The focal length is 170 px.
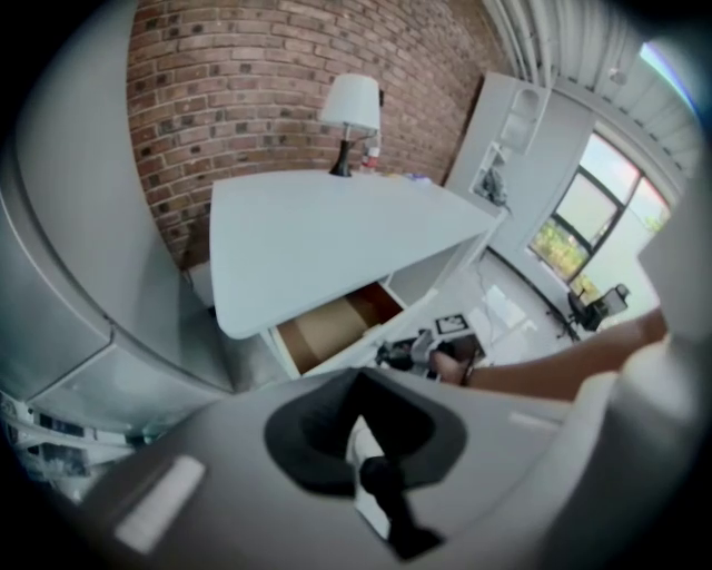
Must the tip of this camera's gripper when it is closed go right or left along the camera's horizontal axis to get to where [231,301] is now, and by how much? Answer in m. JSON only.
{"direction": "left", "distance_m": 0.149}

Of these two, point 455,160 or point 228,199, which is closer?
point 228,199

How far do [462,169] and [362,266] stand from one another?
169.4 cm

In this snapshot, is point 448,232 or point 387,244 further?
point 448,232

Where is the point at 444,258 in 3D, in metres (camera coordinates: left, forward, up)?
(-0.438, 0.782, 0.135)

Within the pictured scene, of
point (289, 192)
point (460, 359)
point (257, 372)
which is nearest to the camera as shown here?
point (460, 359)

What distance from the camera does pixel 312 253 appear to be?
242 mm

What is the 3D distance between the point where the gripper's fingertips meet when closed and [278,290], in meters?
0.14

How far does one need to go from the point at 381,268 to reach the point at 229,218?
0.30 m

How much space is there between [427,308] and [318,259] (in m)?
1.14

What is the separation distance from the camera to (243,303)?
0.17 metres

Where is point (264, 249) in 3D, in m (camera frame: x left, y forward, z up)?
(0.138, 0.228, 0.053)

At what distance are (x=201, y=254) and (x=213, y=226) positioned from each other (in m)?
0.62

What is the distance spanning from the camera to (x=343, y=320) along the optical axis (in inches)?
19.35

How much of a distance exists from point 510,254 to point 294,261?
3014 millimetres

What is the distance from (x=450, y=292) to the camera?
1.38 meters

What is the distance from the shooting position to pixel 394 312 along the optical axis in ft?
1.48

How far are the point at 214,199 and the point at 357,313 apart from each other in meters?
0.51

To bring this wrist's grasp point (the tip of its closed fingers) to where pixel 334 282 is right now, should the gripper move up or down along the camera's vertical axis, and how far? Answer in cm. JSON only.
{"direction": "up", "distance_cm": 5.8}

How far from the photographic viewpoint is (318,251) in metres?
0.25

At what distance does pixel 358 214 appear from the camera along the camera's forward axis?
1.193 ft

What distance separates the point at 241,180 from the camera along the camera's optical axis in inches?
16.54

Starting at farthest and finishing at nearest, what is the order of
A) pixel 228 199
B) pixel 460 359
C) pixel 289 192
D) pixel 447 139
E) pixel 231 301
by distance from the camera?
pixel 447 139 → pixel 289 192 → pixel 228 199 → pixel 460 359 → pixel 231 301

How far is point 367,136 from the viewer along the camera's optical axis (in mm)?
520

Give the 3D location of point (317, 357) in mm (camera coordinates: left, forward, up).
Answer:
(100, 399, -183)

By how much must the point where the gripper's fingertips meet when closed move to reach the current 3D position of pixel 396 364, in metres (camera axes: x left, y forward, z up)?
(-0.063, 0.173, -0.090)

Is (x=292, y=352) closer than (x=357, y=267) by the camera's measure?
No
